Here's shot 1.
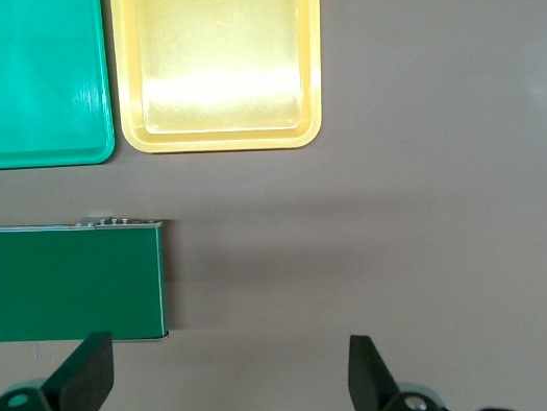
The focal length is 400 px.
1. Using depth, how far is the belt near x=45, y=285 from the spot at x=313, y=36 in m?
0.475
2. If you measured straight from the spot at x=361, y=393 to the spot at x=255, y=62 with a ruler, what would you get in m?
0.487
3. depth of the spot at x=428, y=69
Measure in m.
0.555
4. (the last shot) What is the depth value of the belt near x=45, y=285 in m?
0.511
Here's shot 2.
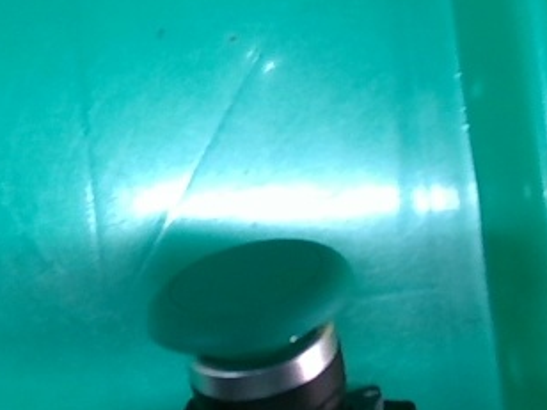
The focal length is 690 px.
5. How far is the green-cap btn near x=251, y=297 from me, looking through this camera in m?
0.138
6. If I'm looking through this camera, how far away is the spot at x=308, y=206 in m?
0.194
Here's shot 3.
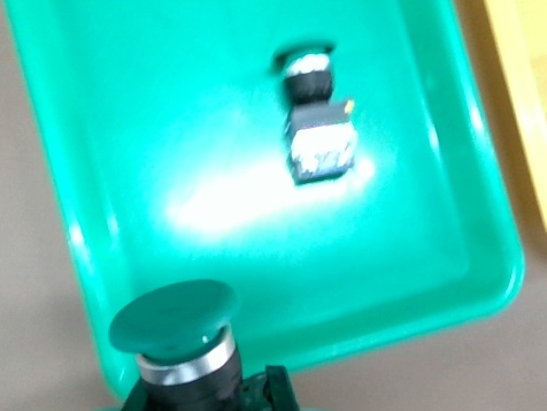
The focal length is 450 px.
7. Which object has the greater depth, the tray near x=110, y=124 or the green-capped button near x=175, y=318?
tray
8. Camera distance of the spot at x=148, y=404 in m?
0.126
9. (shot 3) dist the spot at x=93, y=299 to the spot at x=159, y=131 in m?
0.111
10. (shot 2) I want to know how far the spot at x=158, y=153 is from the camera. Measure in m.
0.196
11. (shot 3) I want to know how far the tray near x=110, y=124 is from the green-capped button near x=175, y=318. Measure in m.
0.191
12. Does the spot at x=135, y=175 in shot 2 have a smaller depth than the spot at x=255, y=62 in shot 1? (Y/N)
Y
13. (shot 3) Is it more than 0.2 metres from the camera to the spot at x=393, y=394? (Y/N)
Y
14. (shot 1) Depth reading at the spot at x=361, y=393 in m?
0.131
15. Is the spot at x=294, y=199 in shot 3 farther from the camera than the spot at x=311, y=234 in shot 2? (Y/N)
Y
